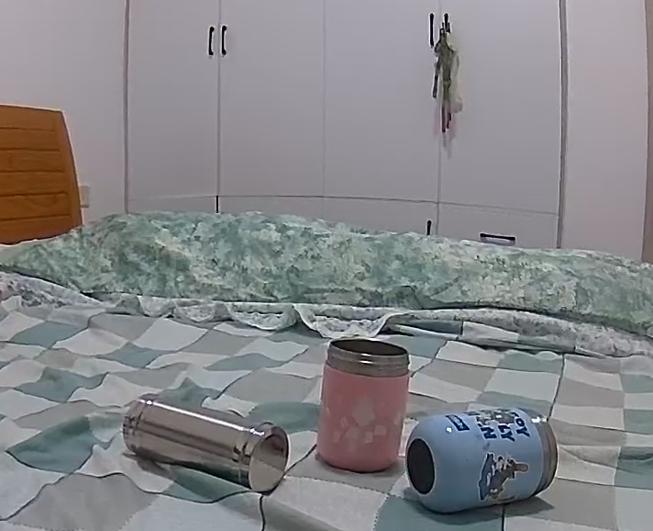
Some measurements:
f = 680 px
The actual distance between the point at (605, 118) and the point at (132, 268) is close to one hundred sixty-six centimetres.
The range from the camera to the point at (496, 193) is two hundred thirty-six centimetres.
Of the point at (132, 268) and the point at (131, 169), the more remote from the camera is the point at (131, 169).
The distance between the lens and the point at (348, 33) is two hundred forty-eight centimetres.
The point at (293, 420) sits seventy-three centimetres from the camera.
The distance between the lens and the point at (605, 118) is two hundred twenty-two centimetres.
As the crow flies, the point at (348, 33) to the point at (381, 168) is fifty-four centimetres.
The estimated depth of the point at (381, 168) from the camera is two hundred forty-nine centimetres.
